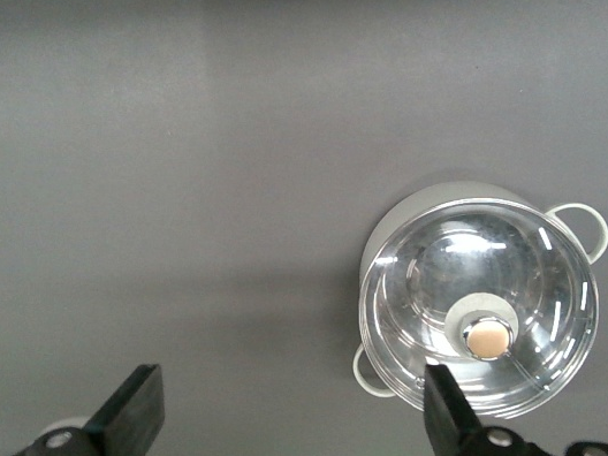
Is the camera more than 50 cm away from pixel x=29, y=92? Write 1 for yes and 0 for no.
1
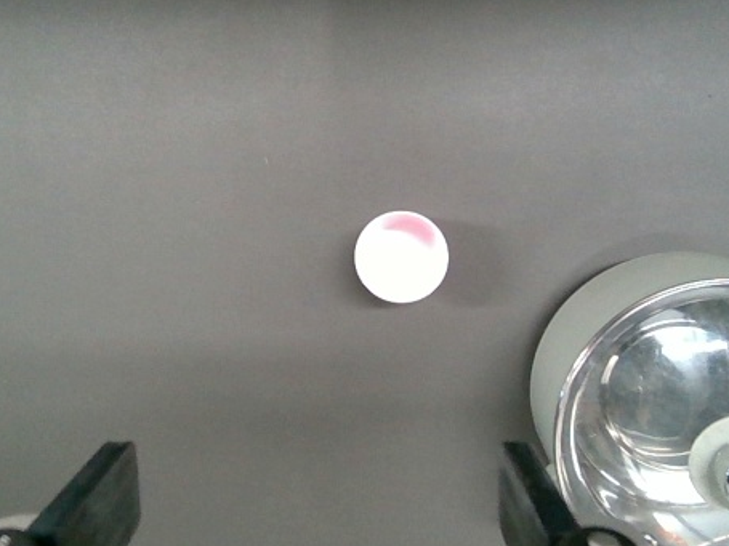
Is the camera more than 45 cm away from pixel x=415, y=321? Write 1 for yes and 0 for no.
1
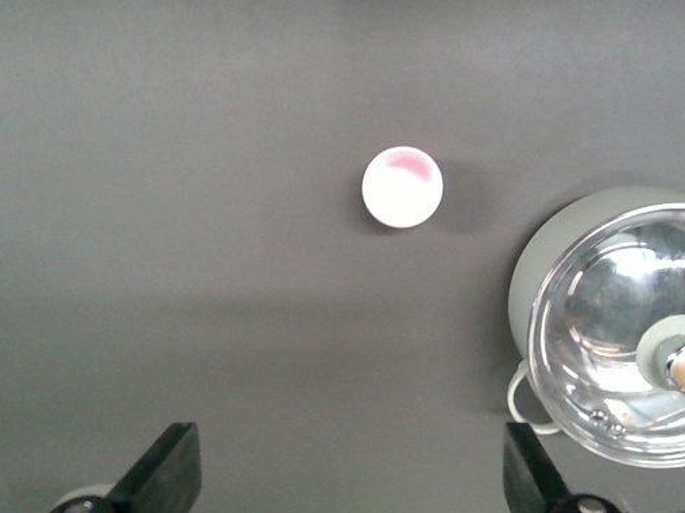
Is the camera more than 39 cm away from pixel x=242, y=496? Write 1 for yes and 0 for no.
1
